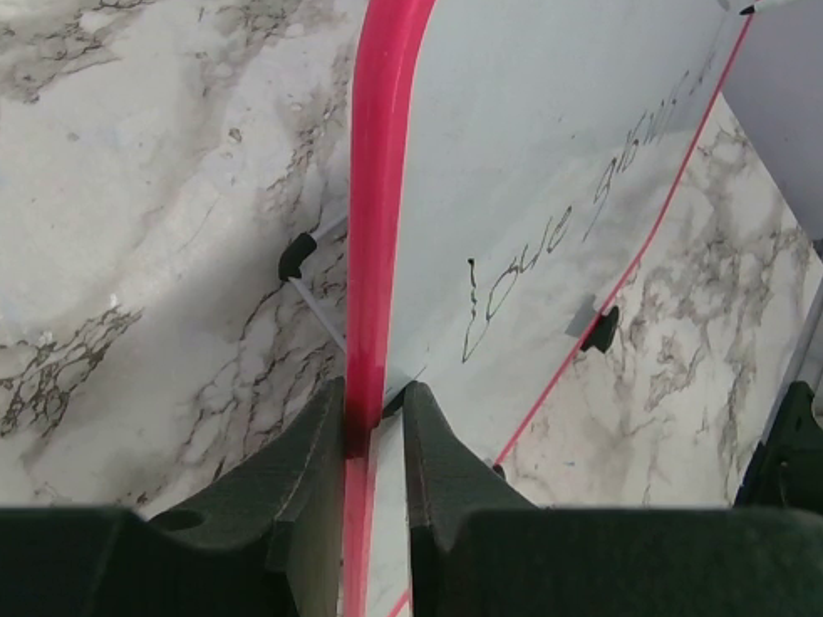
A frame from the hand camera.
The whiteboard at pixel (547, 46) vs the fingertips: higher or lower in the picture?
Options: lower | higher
higher

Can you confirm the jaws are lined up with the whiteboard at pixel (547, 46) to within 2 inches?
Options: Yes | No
No

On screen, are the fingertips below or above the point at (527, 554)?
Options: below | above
above

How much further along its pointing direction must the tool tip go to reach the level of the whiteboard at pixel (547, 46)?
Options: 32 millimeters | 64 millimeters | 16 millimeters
32 millimeters

